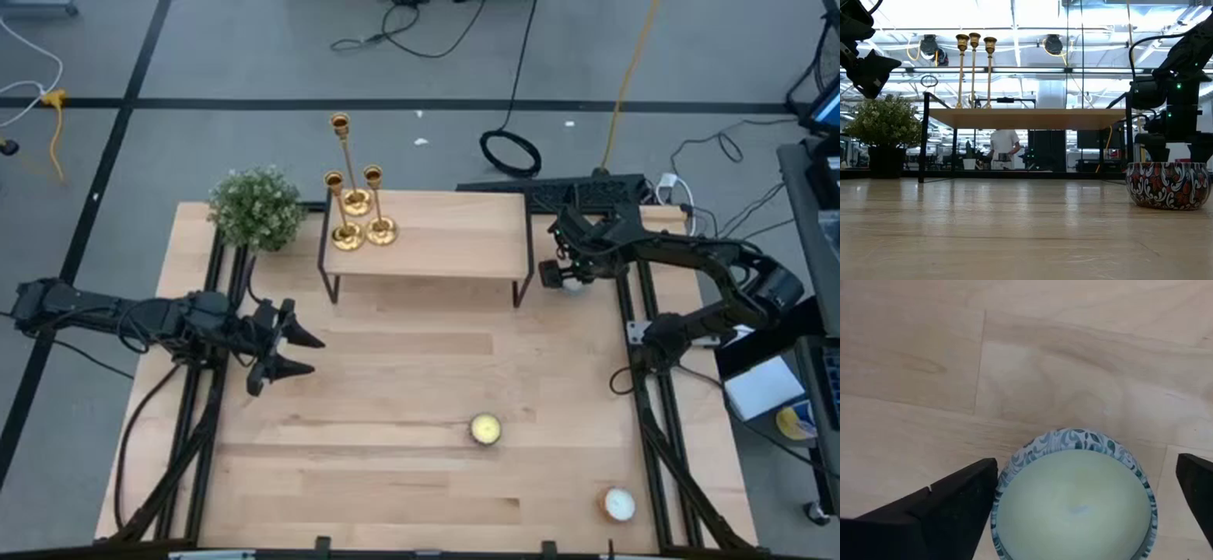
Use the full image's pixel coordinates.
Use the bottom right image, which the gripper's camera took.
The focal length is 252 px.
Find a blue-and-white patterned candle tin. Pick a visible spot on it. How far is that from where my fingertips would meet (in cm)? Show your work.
Where the fingertips would meet: pixel (1088, 464), depth ≈ 10.9 cm
Blue-and-white patterned candle tin: pixel (1073, 502), depth ≈ 9.9 cm
Ahead = object depth - fingertip depth = 9.9 - 10.9 = -1.0 cm
Right of the fingertips ≈ -0.7 cm
Down from the fingertips ≈ 1.3 cm
Straight-line distance = sqrt(ahead^2 + right^2 + down^2) = sqrt((-1.0)^2 + (-0.7)^2 + 1.3^2) = 1.8 cm
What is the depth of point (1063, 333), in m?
0.12
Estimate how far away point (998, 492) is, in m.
0.10
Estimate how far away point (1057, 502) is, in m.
0.10
